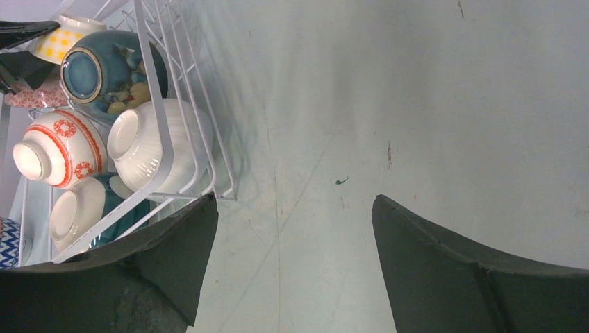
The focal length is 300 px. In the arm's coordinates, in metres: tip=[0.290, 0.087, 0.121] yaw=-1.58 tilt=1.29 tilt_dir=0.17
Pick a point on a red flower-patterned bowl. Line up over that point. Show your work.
Red flower-patterned bowl: at (60, 152)
Where the gripper would land: (367, 228)
Gap right in the image ≈ -0.341 m
Gap up in the image ≈ 0.102 m
Image right, in the arm's axes = (cos(yaw), sin(yaw)) = (cos(-1.58), sin(-1.58)) = (-0.009, -1.000)
Image up, in the arm's axes = (-sin(yaw), cos(yaw)) = (1.000, -0.009)
Move = gap right * image right + gap up * image up = -0.341 * (-0.009, -1.000) + 0.102 * (1.000, -0.009) = (0.105, 0.340) m
Target = tip + move = (0.290, 0.087) + (0.105, 0.340) = (0.395, 0.427) m
Distance to move = sqrt(0.105^2 + 0.340^2) = 0.356 m
Lined up already (within 0.02 m)? 0.356 >= 0.02, so no
